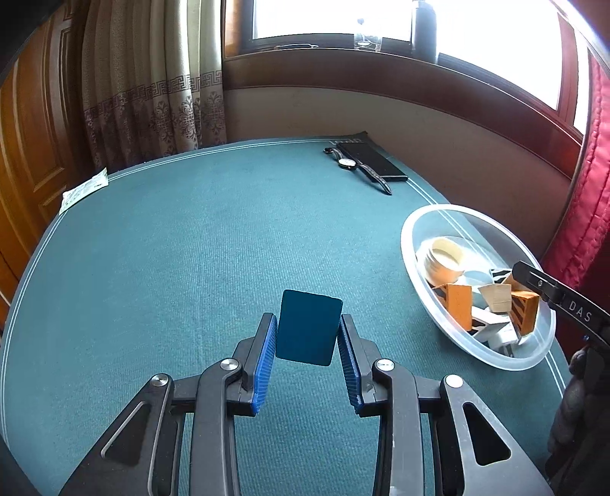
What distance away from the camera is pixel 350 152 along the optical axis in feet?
1.372

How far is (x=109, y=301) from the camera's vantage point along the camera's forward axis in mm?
180

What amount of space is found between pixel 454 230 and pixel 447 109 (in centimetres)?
33.9

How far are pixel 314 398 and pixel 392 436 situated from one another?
0.364 ft

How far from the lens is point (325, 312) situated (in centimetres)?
11.0

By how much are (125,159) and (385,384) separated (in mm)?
945

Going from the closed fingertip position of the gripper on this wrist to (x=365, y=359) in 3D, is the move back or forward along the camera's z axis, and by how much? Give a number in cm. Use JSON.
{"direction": "back", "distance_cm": 4.9}

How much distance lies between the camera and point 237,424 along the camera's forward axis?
12.5cm

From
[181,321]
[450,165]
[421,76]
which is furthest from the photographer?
[450,165]

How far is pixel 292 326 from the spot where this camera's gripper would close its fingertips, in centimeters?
2.0

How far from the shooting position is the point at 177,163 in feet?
1.293

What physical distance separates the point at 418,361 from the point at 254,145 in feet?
1.549

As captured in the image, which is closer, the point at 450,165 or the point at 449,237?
the point at 449,237

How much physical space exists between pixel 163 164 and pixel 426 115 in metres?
0.596

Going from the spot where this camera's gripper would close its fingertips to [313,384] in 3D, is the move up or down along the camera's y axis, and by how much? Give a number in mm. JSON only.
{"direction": "down", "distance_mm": 55}

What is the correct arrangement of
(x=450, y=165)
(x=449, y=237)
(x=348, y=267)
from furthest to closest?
(x=450, y=165) > (x=449, y=237) > (x=348, y=267)

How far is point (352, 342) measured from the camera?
0.307 ft

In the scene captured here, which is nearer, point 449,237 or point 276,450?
point 276,450

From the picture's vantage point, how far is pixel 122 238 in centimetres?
24.6

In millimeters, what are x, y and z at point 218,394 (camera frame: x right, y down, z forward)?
(-27, 43, 61)

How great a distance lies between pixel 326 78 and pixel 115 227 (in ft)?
1.812

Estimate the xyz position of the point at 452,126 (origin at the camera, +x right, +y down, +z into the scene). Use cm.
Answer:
(34.5, -30.9, 40.4)

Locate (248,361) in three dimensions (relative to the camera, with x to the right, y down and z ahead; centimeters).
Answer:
(-2.1, 3.8, 8.0)

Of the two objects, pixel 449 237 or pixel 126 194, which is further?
pixel 126 194

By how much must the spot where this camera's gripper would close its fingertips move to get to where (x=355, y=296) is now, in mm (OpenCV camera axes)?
(45, -1, 74)

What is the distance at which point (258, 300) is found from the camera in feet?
0.650

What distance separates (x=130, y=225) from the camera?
26.3cm
